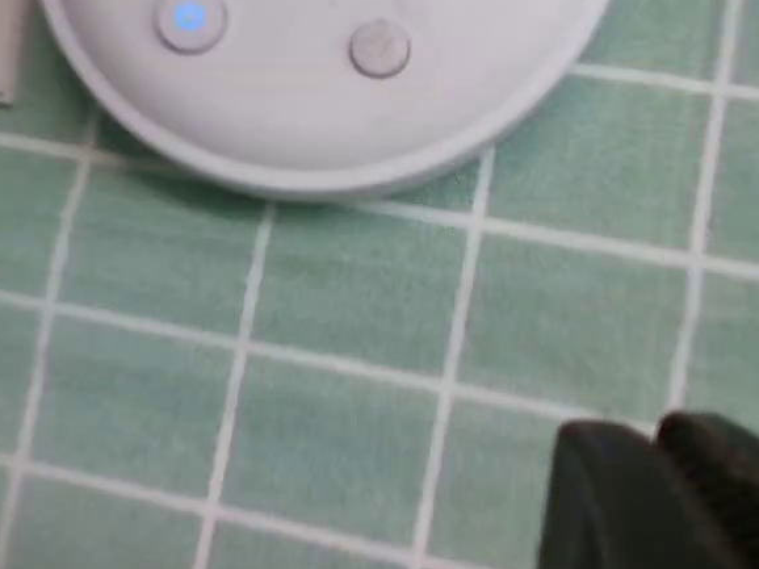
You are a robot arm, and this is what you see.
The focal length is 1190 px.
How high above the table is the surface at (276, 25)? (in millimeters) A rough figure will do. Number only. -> 31
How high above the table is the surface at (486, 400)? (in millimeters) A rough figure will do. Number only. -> 0
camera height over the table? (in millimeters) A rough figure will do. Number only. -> 283
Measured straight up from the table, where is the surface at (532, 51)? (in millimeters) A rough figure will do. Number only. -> 28
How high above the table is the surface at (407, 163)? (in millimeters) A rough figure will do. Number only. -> 27
